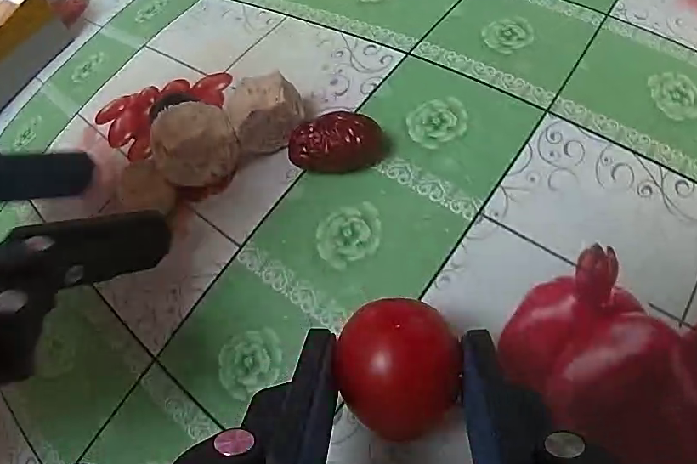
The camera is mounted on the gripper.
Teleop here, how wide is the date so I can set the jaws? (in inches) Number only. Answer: 0.8
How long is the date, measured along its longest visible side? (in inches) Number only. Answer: 1.3
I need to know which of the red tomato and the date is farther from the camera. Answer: date
